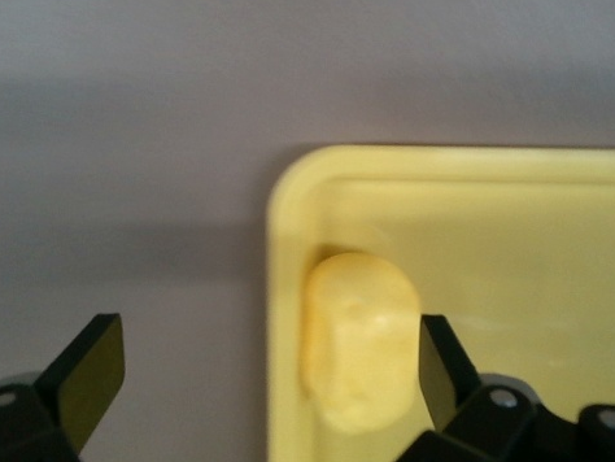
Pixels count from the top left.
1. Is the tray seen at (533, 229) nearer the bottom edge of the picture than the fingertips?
no
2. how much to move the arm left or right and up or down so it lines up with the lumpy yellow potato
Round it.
right by 0.04 meters, then down by 0.04 meters
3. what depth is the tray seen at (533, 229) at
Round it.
~0.26 meters
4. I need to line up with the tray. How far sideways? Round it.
right by 0.13 meters
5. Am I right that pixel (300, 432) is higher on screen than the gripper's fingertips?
no
